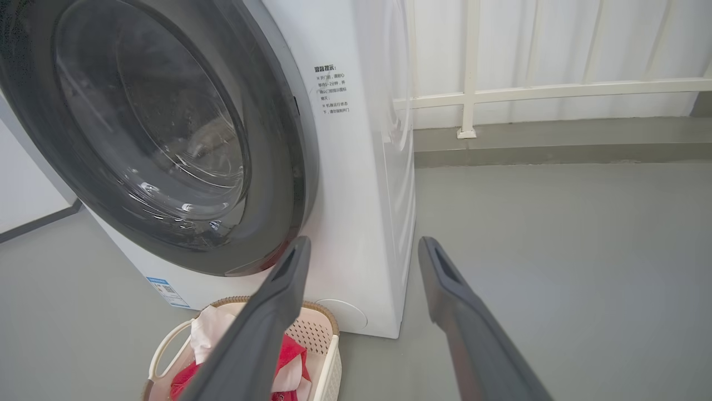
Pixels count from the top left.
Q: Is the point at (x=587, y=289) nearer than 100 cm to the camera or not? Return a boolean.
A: True
